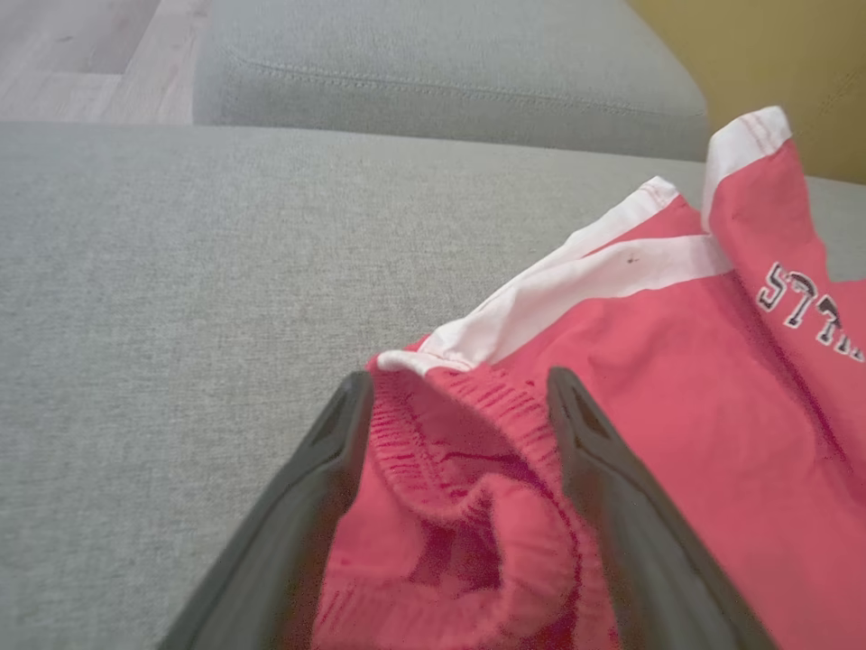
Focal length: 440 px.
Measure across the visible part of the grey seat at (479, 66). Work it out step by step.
Actual size ≈ 52.1 cm
Edges: (203, 46), (693, 82)
Apparent size = √((693 - 203)² + (82 - 46)²) = 491 px
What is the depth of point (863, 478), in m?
0.14
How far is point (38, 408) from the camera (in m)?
0.13
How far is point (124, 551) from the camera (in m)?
0.12
